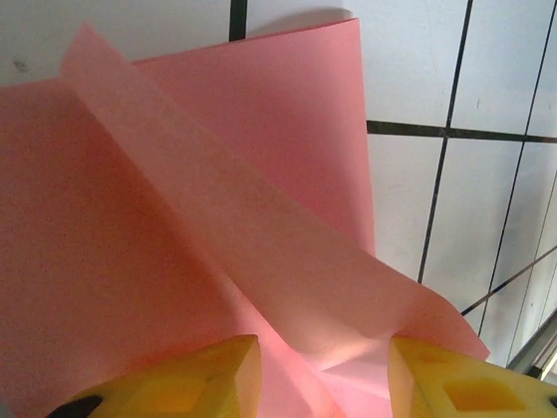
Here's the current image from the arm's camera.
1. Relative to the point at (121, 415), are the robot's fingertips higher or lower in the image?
higher
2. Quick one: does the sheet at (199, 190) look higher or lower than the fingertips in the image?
higher
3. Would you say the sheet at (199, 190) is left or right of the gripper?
left
